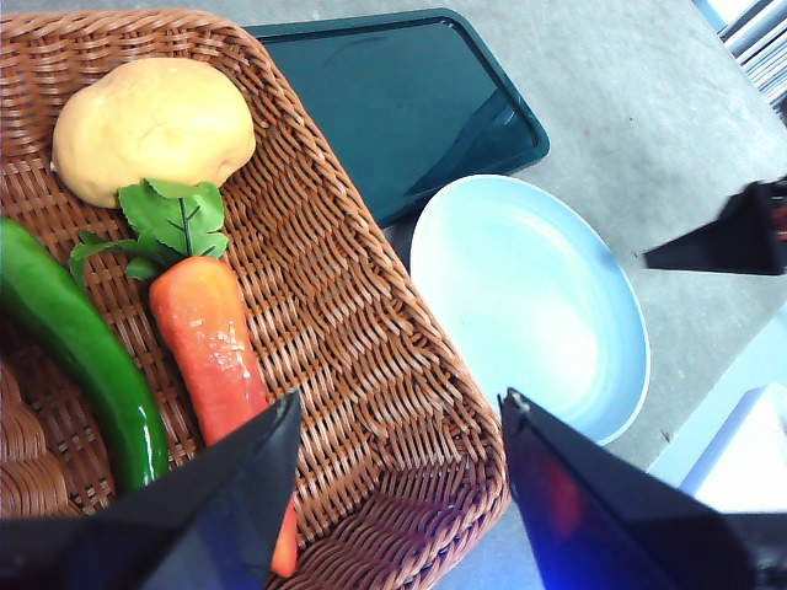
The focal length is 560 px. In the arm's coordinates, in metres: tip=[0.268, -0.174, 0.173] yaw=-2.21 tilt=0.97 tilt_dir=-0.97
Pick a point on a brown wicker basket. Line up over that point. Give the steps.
Brown wicker basket: pixel (362, 326)
Going straight down, the gripper lands at: (250, 518)
Gap right in the picture ≈ 0.038 m
Gap up in the picture ≈ 0.090 m
Picture right, in the arm's axes = (cos(yaw), sin(yaw)) = (cos(-2.21), sin(-2.21)) = (-0.597, -0.803)
Picture up, in the arm's axes = (-sin(yaw), cos(yaw)) = (0.803, -0.597)
Move = gap right * picture right + gap up * picture up = 0.038 * (-0.597, -0.803) + 0.090 * (0.803, -0.597) = (0.050, -0.084) m
Target = tip + move = (0.268, -0.174) + (0.050, -0.084) = (0.318, -0.258) m
Distance to move = sqrt(0.050^2 + (-0.084)^2) = 0.098 m
Lined up to begin with (within 0.02 m)? 0.098 >= 0.02, so no
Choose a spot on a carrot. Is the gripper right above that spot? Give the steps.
Carrot: pixel (198, 306)
Going straight down, the gripper lands at: (250, 518)
Gap right in the picture ≈ -0.044 m
Gap up in the picture ≈ 0.076 m
Picture right, in the arm's axes = (cos(yaw), sin(yaw)) = (cos(-2.21), sin(-2.21)) = (-0.597, -0.803)
Picture up, in the arm's axes = (-sin(yaw), cos(yaw)) = (0.803, -0.597)
Move = gap right * picture right + gap up * picture up = -0.044 * (-0.597, -0.803) + 0.076 * (0.803, -0.597) = (0.087, -0.010) m
Target = tip + move = (0.268, -0.174) + (0.087, -0.010) = (0.355, -0.184) m
Distance to move = sqrt(0.087^2 + (-0.010)^2) = 0.088 m
Lined up (within 0.02 m)? 0.088 >= 0.02, so no
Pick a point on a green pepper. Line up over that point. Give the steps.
Green pepper: pixel (39, 294)
Going straight down, the gripper lands at: (250, 518)
Gap right in the picture ≈ -0.102 m
Gap up in the picture ≈ 0.070 m
Picture right, in the arm's axes = (cos(yaw), sin(yaw)) = (cos(-2.21), sin(-2.21)) = (-0.597, -0.803)
Picture up, in the arm's axes = (-sin(yaw), cos(yaw)) = (0.803, -0.597)
Move = gap right * picture right + gap up * picture up = -0.102 * (-0.597, -0.803) + 0.070 * (0.803, -0.597) = (0.117, 0.040) m
Target = tip + move = (0.268, -0.174) + (0.117, 0.040) = (0.385, -0.134) m
Distance to move = sqrt(0.117^2 + 0.040^2) = 0.124 m
Lined up to begin with (within 0.02 m)? 0.124 >= 0.02, so no
